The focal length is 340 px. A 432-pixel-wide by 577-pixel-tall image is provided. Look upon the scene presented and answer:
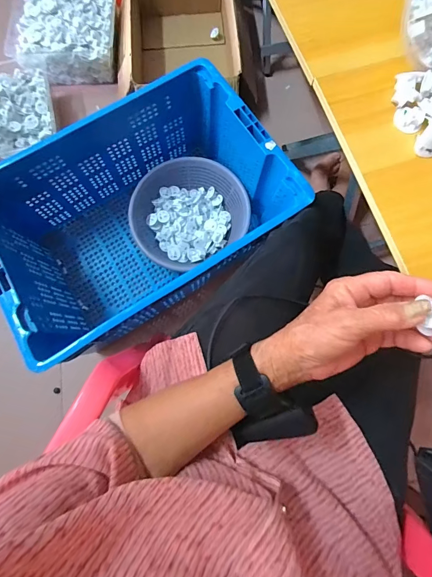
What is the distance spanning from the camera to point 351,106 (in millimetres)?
395

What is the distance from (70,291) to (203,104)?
570mm

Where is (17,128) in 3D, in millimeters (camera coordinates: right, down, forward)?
(-523, -421, 817)

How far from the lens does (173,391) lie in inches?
14.48

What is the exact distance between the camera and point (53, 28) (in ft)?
2.814

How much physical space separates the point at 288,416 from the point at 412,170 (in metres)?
0.300

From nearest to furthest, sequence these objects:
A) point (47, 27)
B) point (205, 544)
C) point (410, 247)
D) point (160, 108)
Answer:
point (205, 544)
point (410, 247)
point (160, 108)
point (47, 27)

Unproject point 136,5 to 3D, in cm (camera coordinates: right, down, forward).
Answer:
(-25.5, -90.5, 95.2)

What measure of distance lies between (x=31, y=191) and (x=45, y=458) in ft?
1.984

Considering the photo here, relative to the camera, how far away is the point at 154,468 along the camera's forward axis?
364 mm

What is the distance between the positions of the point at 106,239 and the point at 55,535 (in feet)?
2.535

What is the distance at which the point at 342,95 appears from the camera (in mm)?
400

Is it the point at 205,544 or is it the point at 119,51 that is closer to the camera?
the point at 205,544

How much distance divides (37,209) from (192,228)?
1.252ft

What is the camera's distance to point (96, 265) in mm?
909

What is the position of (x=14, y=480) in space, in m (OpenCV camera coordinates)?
(-0.170, 0.157, 0.305)

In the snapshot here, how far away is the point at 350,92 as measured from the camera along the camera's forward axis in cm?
39.9

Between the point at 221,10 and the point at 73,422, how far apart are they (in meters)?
1.250

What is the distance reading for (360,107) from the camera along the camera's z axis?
39.3 cm

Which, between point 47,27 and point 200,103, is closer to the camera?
point 200,103

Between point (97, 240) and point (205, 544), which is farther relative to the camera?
point (97, 240)

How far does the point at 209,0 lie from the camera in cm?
98.7

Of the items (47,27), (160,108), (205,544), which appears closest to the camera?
(205,544)
